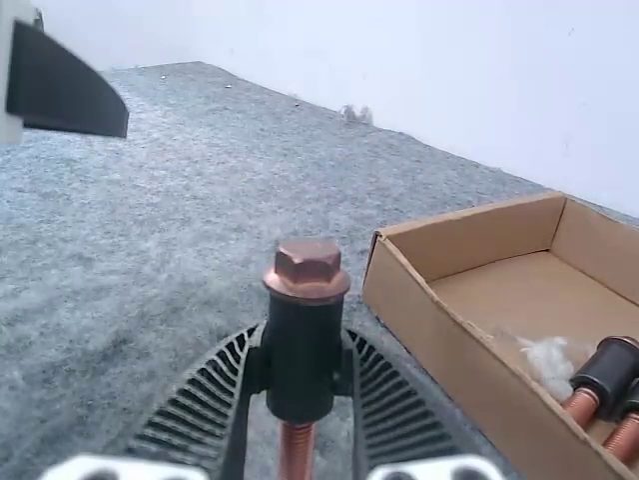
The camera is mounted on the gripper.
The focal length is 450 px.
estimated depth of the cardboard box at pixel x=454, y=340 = 0.19 m
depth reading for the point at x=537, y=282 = 0.29 m
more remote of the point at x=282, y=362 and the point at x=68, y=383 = the point at x=68, y=383
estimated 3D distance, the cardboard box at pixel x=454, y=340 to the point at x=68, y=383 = 0.15 m
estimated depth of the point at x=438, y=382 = 0.20 m
